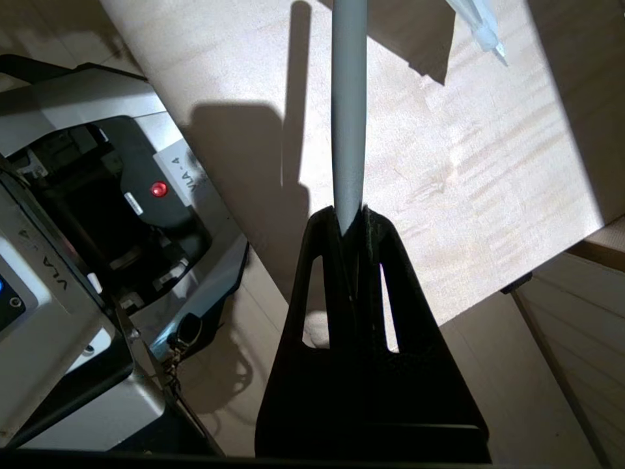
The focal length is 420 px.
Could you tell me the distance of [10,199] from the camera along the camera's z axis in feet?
1.181

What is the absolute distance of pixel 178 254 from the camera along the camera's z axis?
0.852 m

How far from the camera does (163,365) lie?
46.0 cm

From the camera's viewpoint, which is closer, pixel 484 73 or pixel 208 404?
pixel 484 73

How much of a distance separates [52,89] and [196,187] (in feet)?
0.905

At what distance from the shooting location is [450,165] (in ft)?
0.836

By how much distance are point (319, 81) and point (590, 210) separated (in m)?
0.199

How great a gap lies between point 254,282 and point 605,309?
0.756 meters

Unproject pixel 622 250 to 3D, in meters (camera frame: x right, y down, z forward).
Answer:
(0.189, 0.010, 0.254)

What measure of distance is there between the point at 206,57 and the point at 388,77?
10.1 centimetres

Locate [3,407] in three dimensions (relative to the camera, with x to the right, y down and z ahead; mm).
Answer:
(-169, 95, 227)

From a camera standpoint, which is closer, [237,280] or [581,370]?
[237,280]

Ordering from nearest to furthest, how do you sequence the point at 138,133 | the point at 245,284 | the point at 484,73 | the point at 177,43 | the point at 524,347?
the point at 177,43, the point at 484,73, the point at 138,133, the point at 245,284, the point at 524,347

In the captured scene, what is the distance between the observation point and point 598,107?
0.862 ft

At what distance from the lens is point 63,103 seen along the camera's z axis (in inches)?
26.66

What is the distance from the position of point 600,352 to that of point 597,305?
18.7 cm

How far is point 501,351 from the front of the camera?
3.970 ft

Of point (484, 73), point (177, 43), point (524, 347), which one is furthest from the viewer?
point (524, 347)

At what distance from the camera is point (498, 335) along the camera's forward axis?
3.933 feet

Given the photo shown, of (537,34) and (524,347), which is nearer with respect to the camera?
(537,34)

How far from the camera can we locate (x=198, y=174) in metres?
0.731

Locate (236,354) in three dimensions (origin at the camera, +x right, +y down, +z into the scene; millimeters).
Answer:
(-200, 311, 1094)

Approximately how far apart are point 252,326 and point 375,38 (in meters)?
0.939
